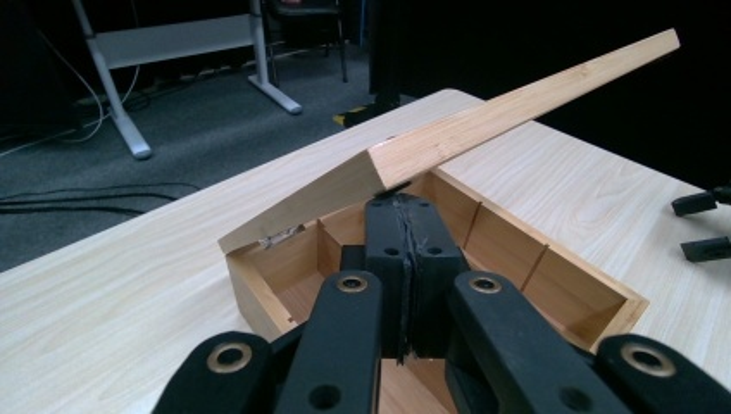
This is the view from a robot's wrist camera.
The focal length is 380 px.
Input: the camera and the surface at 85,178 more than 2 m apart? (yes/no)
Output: No
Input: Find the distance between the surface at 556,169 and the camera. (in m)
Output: Estimated at 0.557 m.
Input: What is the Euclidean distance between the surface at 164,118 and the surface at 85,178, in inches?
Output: It comes to 21.7 in.
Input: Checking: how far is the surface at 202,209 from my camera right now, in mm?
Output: Approximately 437 mm.
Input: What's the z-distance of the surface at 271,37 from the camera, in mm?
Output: Close to 2559 mm.
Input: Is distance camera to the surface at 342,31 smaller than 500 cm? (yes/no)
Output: Yes
